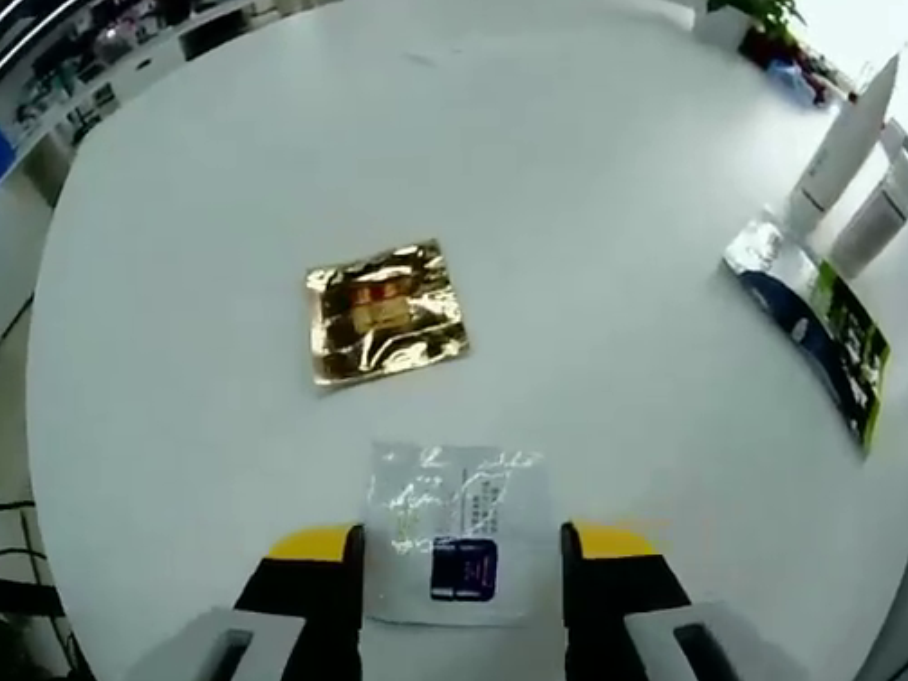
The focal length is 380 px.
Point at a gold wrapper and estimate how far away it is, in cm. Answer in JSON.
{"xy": [387, 311], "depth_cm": 16.0}
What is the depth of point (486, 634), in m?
0.11
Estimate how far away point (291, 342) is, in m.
0.15
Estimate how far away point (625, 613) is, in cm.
6.2
